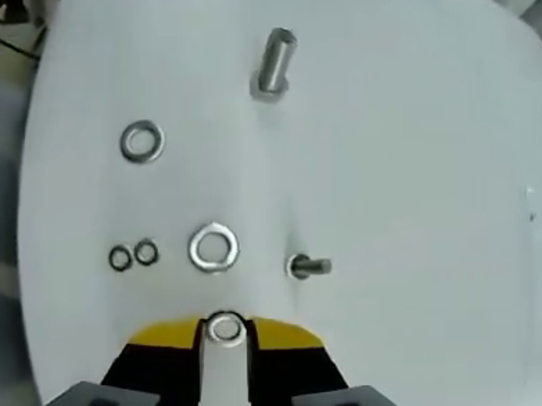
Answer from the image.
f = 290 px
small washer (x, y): (226,329)
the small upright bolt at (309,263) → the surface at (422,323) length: 14.4 centimeters.
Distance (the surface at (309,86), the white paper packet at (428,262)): Not in this picture.
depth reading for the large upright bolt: 19.9 centimeters.
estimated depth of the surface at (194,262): 20.0 centimeters.
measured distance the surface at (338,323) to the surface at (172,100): 22.4 centimeters.
